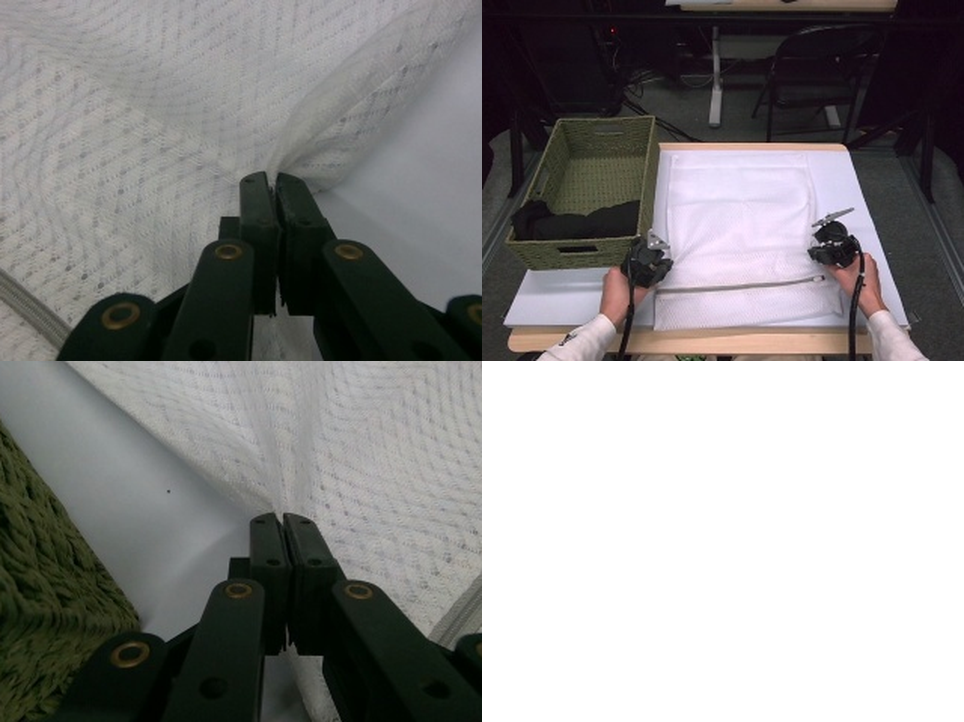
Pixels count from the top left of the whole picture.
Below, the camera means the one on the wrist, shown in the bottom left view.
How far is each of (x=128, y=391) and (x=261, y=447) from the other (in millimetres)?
67

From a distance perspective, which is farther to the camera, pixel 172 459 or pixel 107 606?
pixel 172 459

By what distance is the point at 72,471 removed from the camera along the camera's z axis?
137mm

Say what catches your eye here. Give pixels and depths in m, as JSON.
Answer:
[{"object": "fabric", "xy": [390, 458], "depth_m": 0.133}]

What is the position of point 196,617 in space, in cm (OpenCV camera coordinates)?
(-1.6, 2.7, 11.8)

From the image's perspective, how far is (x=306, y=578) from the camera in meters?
0.08

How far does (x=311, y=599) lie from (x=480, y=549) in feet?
0.27

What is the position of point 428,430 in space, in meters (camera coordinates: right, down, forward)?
(0.080, -0.047, 0.135)

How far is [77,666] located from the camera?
10.3cm

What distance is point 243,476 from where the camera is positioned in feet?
0.38

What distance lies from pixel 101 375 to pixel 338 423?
106mm

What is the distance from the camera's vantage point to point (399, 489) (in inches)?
5.07

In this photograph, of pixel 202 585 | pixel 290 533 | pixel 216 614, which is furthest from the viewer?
pixel 202 585

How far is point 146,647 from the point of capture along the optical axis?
2.41 inches

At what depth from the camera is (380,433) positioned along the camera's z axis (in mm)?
136

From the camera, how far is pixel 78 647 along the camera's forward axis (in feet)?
0.28

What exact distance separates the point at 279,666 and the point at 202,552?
49 millimetres

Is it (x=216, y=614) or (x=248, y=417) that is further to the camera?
(x=248, y=417)
